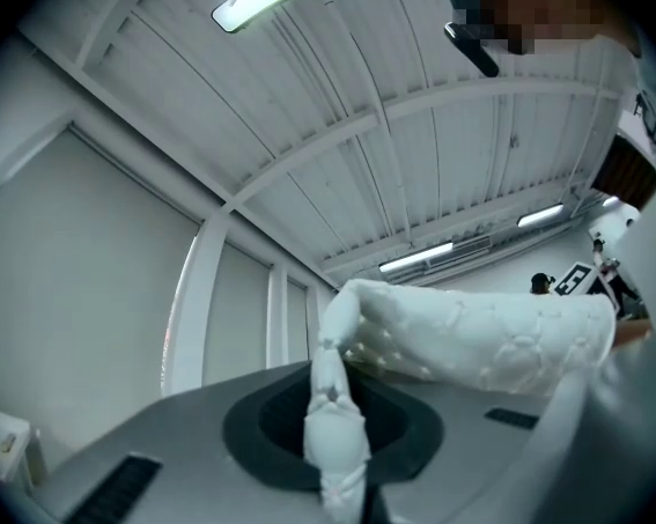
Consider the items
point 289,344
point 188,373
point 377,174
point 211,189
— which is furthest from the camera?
point 289,344

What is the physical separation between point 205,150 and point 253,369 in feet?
6.553

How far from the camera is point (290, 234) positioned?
222.2cm

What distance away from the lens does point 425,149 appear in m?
1.433

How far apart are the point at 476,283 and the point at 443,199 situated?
2.036 metres

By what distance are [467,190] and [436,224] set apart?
626 millimetres

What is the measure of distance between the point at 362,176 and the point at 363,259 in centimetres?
122.3

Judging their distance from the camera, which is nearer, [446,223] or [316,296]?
[446,223]

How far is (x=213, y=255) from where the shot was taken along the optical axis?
132.0cm

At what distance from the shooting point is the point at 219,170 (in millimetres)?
1351

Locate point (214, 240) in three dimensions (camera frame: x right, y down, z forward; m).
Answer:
(-0.987, -0.204, 1.374)

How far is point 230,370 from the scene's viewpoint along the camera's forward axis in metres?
1.171

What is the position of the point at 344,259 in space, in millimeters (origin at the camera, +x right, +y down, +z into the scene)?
(245, -36, 2639)

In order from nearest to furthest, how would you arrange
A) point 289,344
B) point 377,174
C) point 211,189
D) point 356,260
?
point 211,189 → point 377,174 → point 289,344 → point 356,260

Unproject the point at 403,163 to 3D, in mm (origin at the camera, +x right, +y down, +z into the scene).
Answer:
(745, -996, 1563)

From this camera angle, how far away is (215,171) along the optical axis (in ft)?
4.299

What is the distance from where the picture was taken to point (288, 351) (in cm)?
193.9

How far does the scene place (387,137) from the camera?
3.694ft

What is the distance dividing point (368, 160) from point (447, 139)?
0.824 meters

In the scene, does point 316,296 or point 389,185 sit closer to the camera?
point 389,185

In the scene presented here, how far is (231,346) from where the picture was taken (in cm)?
128.7

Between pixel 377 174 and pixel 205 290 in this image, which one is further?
pixel 377 174

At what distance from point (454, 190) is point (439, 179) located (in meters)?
0.323
